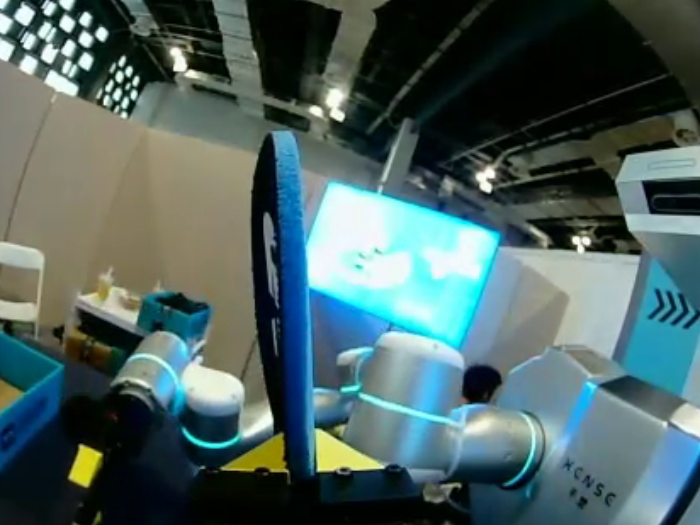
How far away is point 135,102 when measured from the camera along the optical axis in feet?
19.82

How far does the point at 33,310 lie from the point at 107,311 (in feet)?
1.82

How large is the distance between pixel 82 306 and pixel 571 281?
3.78 metres

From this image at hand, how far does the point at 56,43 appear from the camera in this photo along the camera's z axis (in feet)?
11.88

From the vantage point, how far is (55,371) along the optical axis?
0.60m

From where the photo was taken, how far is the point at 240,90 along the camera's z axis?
241.65 inches

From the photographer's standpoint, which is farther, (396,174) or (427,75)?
(396,174)

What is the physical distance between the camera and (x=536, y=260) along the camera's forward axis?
3342mm

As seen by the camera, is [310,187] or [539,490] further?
[310,187]

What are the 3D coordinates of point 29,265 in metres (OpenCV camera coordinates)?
(-2.096, -0.034, 1.677)

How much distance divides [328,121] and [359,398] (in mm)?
7063

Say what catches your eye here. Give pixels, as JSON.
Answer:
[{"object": "insole", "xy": [284, 338]}]

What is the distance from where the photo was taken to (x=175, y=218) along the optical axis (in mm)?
2315

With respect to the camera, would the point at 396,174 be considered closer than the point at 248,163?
No

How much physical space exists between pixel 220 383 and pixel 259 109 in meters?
7.15

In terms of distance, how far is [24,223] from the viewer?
5.528 feet

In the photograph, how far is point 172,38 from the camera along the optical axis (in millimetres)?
5047

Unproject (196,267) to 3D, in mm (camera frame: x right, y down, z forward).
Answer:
(-1052, 24, 2313)
